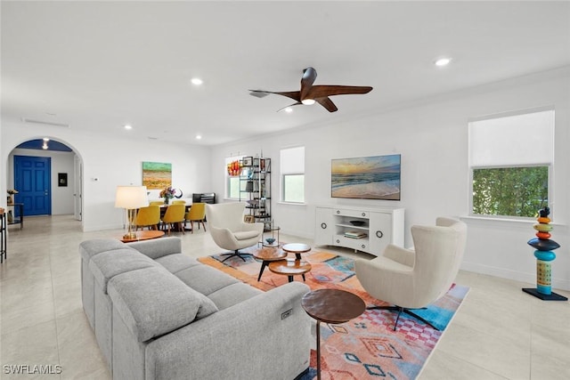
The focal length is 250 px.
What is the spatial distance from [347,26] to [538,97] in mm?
2794

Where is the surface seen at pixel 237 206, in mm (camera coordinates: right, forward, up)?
(-879, 4645, -312)

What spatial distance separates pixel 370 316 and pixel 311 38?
8.89ft

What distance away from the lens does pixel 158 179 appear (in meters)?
7.89

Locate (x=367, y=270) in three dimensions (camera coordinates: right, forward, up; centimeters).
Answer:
(78, 238, -77)

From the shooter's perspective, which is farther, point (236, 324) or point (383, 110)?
point (383, 110)

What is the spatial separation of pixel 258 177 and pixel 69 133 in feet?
15.9

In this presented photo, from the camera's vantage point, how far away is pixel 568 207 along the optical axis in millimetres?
2971

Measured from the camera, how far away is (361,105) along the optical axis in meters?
4.36

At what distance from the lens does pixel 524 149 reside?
3.29 metres

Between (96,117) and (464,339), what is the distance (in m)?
6.81

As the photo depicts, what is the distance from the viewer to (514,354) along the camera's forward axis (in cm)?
189

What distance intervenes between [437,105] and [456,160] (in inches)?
35.8

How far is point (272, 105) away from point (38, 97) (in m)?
3.70

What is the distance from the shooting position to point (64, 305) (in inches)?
102

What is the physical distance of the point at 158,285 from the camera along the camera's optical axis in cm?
130

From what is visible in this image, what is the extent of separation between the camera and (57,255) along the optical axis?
4387mm

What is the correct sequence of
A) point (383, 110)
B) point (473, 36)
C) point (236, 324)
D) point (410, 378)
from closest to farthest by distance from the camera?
point (236, 324) → point (410, 378) → point (473, 36) → point (383, 110)

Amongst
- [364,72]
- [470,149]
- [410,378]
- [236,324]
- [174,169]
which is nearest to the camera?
[236,324]

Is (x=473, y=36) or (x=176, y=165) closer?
(x=473, y=36)

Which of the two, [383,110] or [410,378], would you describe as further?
[383,110]

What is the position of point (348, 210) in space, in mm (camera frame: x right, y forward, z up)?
(1149, 4543, -370)

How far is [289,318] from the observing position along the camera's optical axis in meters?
1.51
